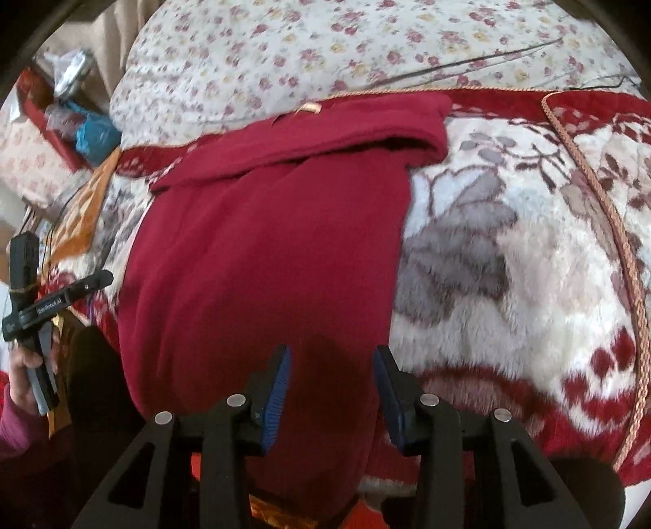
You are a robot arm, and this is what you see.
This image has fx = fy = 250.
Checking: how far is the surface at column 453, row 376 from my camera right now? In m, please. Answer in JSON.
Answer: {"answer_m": 0.121}
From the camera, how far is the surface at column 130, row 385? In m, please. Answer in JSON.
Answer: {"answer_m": 0.196}
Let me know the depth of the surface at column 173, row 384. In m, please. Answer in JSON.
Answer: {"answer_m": 0.176}
